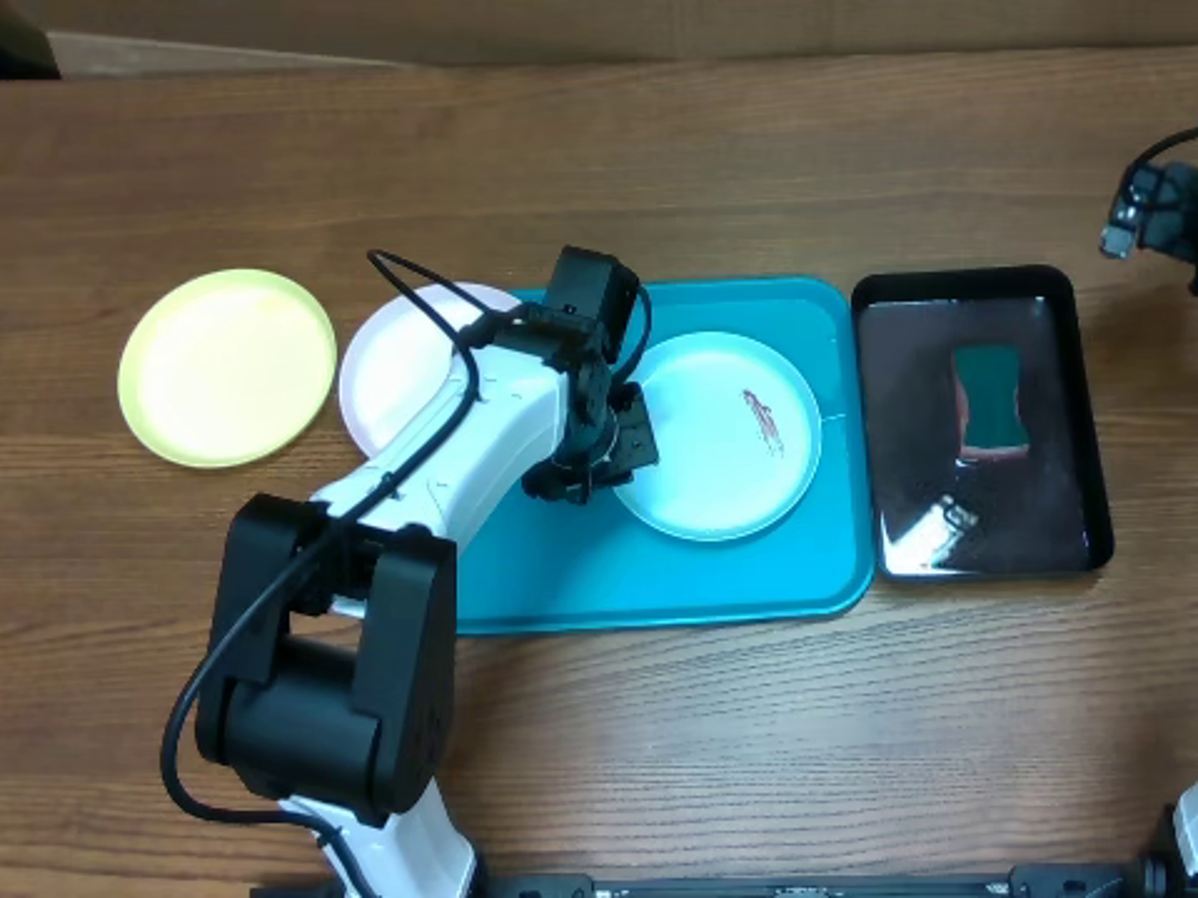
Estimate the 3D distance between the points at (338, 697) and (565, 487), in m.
0.354
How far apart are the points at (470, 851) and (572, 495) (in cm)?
25.8
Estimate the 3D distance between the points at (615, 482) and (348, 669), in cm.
36.7
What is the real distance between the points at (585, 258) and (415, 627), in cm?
33.5
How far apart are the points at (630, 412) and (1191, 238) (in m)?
0.408
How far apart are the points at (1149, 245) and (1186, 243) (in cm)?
2.6
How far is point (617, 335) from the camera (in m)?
0.752
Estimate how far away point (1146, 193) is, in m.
0.808
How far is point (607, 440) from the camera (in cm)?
78.8
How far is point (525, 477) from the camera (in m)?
0.825
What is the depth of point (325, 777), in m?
0.476
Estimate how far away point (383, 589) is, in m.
0.464
